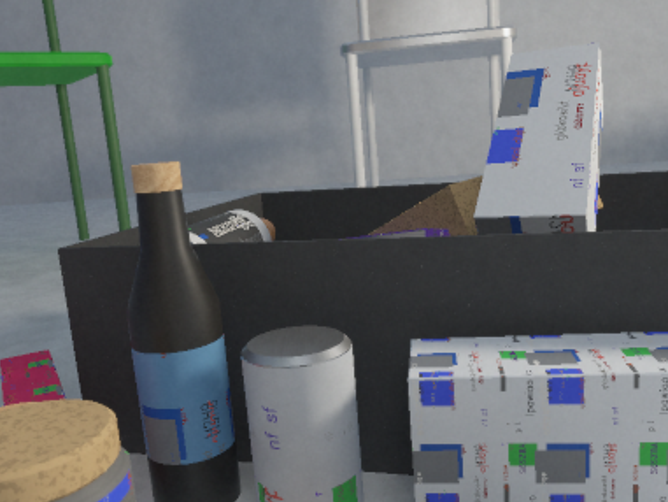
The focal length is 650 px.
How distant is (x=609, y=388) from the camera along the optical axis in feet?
1.090

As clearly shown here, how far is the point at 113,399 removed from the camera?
0.520 m

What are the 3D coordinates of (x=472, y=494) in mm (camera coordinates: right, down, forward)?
(76, 133, 354)

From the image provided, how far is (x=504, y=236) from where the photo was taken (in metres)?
0.407

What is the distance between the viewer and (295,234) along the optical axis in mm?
874

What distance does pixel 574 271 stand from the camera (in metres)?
0.399

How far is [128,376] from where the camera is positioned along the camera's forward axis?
511 millimetres

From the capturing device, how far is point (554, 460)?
0.344 metres

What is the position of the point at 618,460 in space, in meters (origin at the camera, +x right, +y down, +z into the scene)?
(0.149, 0.110, 0.339)

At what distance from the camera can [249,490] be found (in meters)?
0.454

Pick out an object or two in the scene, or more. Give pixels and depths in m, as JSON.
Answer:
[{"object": "box", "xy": [565, 446], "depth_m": 0.341}, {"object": "can", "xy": [304, 430], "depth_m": 0.361}]

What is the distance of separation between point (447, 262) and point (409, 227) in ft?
0.509
